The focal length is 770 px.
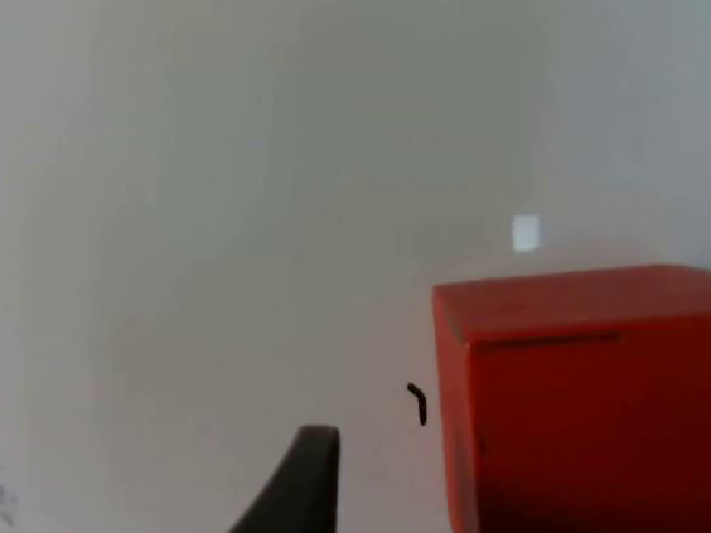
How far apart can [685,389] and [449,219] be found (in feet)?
0.21

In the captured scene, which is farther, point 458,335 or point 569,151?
point 569,151

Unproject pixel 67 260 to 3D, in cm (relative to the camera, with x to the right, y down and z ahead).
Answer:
(-5.9, -0.1, 15.9)

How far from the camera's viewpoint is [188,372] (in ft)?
0.53

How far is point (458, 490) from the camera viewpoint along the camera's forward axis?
0.439ft

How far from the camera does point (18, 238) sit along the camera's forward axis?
0.520ft

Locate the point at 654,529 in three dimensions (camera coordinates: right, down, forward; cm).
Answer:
(4.2, 3.7, 10.7)

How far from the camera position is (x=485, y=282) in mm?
154

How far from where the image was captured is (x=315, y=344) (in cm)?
16.0

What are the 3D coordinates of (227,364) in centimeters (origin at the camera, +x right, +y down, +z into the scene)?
(-2.7, 2.1, 16.0)

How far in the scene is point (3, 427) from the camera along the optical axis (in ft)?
0.53

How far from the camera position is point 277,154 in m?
0.16

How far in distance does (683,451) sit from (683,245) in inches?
2.49

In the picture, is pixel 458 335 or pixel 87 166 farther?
pixel 87 166

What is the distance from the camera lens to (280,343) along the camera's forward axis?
0.16 meters

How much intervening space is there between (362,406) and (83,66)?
8.9 cm

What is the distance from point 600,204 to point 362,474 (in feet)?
0.24

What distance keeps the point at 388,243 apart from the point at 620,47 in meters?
0.06

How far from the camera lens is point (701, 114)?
6.11 inches
